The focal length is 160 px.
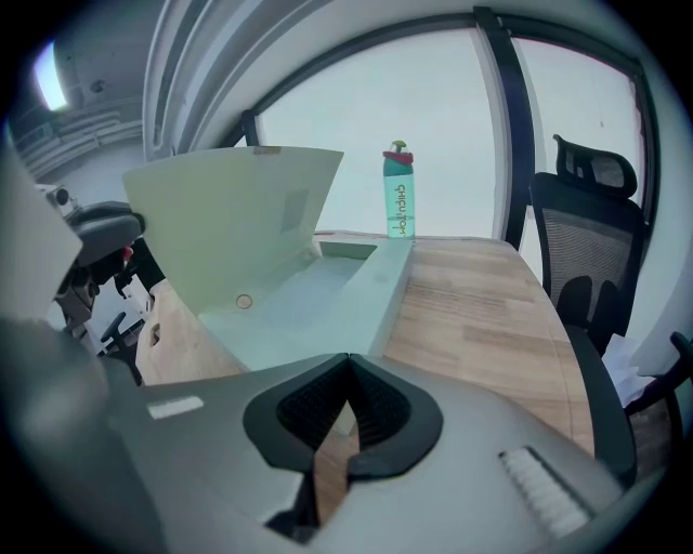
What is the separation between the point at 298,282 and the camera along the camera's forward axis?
0.994 ft

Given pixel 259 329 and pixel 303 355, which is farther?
pixel 259 329

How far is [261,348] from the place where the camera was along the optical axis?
13.1 cm

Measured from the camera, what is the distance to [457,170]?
574 millimetres

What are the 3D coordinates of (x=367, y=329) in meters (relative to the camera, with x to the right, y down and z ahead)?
(0.017, 0.049, 0.140)

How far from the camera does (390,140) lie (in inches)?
25.72

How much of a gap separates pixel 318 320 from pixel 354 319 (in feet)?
0.111

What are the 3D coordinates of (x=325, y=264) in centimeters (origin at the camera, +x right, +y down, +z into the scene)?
(-5.4, -2.2, 36.9)

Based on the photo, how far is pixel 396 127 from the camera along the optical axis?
0.606 meters

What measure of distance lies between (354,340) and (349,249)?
261 millimetres

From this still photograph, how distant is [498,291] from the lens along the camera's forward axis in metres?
0.216

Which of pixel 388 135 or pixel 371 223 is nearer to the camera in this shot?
pixel 388 135

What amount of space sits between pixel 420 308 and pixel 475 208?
27.80 inches

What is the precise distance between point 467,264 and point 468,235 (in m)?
0.521

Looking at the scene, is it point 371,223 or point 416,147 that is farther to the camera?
point 371,223

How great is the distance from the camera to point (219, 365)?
0.173m

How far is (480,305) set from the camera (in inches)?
7.93

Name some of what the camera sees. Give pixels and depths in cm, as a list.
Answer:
- open folder (314,298): 25.8 cm
